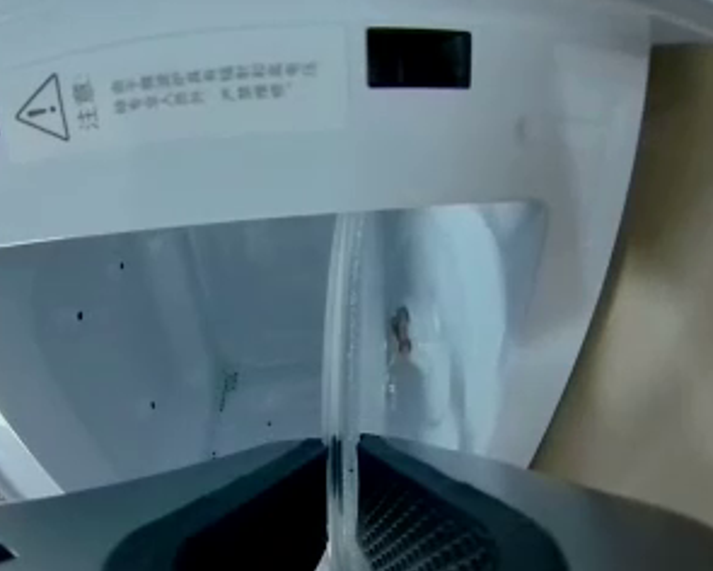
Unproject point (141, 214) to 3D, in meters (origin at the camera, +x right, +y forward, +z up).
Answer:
(-0.051, 0.078, 0.017)

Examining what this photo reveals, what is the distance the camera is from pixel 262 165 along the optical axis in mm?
70

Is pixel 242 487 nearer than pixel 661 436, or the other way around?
pixel 242 487

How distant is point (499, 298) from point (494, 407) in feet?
0.13

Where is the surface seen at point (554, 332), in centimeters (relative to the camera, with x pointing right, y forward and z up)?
(6.2, 10.6, -1.5)

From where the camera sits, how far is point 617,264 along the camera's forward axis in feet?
0.40

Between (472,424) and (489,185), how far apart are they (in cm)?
10.8

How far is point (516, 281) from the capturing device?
0.11 metres

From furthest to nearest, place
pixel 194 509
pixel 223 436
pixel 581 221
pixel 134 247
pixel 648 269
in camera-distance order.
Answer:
pixel 223 436 > pixel 134 247 > pixel 648 269 > pixel 581 221 > pixel 194 509

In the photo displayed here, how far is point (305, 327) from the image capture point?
0.34 meters

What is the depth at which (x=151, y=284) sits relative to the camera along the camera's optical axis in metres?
0.25

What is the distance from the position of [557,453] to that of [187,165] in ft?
0.64

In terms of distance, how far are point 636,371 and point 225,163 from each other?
0.492 feet

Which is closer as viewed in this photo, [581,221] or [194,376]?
[581,221]

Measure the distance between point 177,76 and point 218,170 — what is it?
20 mm

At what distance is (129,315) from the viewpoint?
0.23 m

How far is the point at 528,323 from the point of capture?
0.336 ft

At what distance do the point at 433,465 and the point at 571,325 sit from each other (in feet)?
0.20

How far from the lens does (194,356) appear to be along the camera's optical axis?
1.020 ft

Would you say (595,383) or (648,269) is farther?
(595,383)

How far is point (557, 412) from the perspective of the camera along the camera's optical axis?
0.16m

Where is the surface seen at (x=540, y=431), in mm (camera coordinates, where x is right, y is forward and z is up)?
(73, 134, -59)

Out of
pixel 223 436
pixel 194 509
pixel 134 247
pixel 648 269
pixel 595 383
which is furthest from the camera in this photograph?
pixel 223 436
